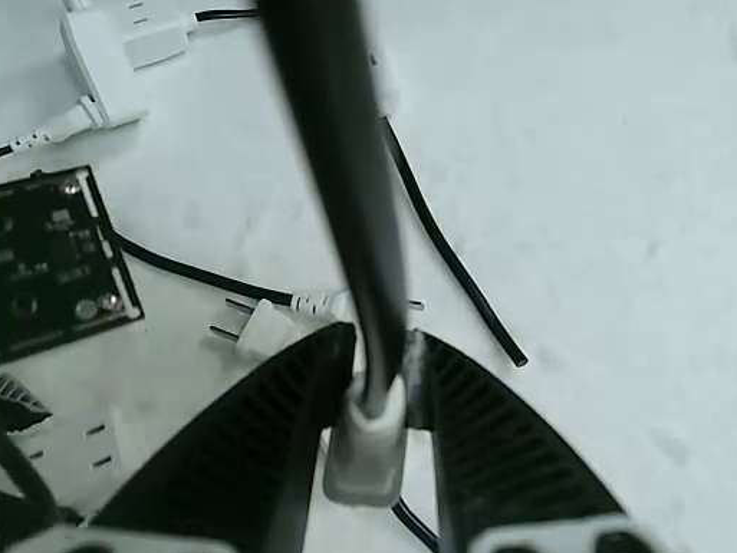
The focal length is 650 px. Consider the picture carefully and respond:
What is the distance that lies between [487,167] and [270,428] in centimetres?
21.4

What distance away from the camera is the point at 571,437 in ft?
0.78

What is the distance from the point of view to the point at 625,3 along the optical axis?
33.4 centimetres

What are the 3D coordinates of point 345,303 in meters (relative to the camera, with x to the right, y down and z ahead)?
(-0.009, 0.011, 0.258)

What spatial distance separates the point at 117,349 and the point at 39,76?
6.39 inches

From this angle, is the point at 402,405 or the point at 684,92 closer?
the point at 402,405

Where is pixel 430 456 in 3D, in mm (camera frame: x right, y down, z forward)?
(23, 66, 238)

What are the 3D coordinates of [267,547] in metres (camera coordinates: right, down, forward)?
(-0.012, 0.034, 0.082)

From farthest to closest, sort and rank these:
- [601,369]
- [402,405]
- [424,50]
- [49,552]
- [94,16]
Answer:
1. [424,50]
2. [94,16]
3. [601,369]
4. [402,405]
5. [49,552]

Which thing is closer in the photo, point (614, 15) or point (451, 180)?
point (451, 180)

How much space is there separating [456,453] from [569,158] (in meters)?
0.22

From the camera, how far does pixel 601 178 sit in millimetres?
287

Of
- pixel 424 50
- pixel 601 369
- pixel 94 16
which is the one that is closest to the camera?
pixel 601 369

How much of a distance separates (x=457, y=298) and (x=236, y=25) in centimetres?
19.5

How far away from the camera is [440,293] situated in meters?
0.27

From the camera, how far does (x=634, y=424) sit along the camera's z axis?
23.8 centimetres

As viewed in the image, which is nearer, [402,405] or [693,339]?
[402,405]

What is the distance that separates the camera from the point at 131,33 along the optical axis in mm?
315

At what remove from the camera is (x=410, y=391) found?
124 millimetres

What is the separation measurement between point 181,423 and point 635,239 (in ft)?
0.65

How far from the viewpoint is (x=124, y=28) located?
31.6 centimetres

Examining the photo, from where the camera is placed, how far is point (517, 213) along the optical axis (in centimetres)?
28.2

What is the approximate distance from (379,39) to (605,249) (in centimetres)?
16.0
